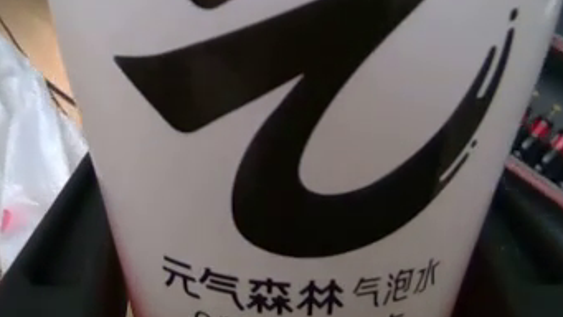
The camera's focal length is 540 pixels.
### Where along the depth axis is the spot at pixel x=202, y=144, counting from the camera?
Somewhere near 0.06 metres.

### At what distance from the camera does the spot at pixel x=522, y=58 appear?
It's 0.07 metres away.

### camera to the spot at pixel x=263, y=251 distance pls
0.07 metres.

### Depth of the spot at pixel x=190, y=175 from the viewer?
0.07 metres, roughly.

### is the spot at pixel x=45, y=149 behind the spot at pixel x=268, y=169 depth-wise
Yes

